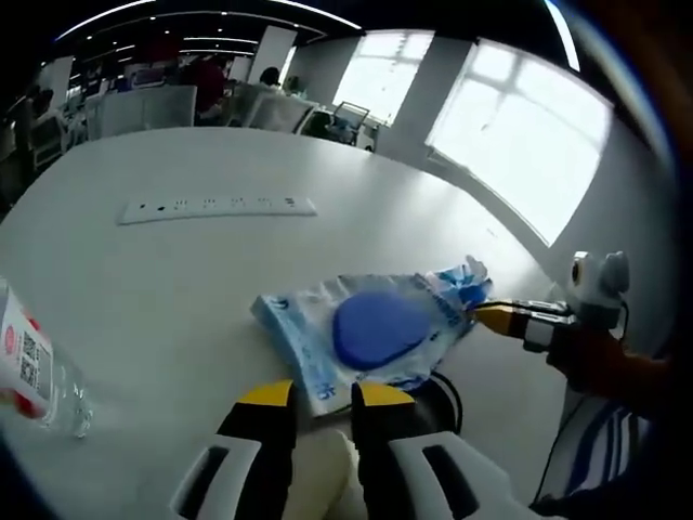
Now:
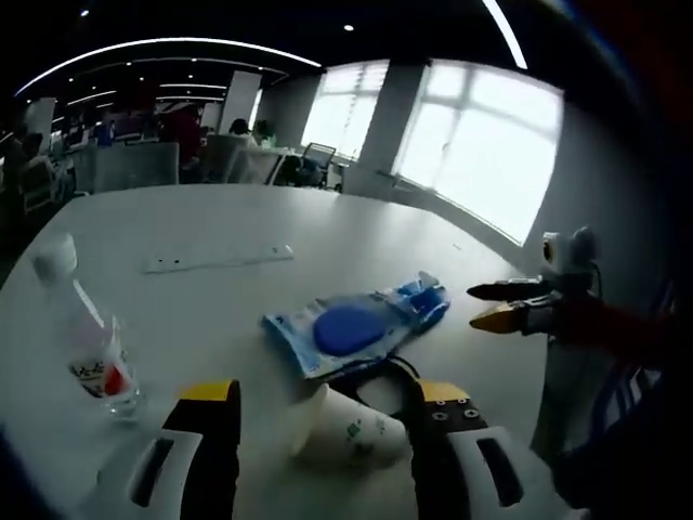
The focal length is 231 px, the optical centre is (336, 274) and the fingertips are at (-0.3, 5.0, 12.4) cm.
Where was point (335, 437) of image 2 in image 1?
out of view
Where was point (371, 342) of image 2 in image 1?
[409, 351]
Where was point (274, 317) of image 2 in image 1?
[276, 300]
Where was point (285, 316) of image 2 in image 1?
[292, 299]
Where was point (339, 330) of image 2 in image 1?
[368, 328]
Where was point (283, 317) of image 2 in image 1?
[289, 301]
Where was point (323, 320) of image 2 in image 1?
[347, 309]
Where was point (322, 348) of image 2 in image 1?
[342, 355]
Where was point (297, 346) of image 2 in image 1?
[303, 350]
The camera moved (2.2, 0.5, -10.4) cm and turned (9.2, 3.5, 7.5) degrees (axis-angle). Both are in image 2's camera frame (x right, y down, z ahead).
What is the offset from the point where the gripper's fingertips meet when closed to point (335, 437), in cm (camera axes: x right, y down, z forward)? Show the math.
Match in image 1: out of view, so can't triangulate
Estimated depth ~ 14.8 cm
Right of the camera ~ -0.1 cm
Down from the camera ~ 12.8 cm
From the fingertips = (right, down, depth) - fingertips = (-0.1, 12.8, 14.8) - (-0.3, 5.0, 12.4) = (0.2, 7.8, 2.4) cm
If I closed now, would that point be between the fingertips? no
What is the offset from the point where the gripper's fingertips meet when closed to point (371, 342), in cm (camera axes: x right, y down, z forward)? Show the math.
Match in image 1: (409, 351)
Lens distortion: small
Without the rotation = (409, 351) rotated by (-9.2, -3.5, -7.5) degrees = (410, 383)
Shift in y = 383 - 342 = 41 px
Pixels from centre = 383 - 274 = 109 px
Depth = (focal length * move down - pixels from centre * move ahead) / shift = (231 * 0.5 - 109 * (-10.4)) / 41 = (115.5 - (-1133.6)) / 41 = 1249.1 / 41 = 30.5 cm
Right of the camera ~ 4.8 cm
Down from the camera ~ 9.4 cm
From the fingertips = (right, down, depth) - fingertips = (4.8, 9.4, 30.5) - (-0.3, 5.0, 12.4) = (5.1, 4.4, 18.1) cm
If I closed now, would that point be between the fingertips? no
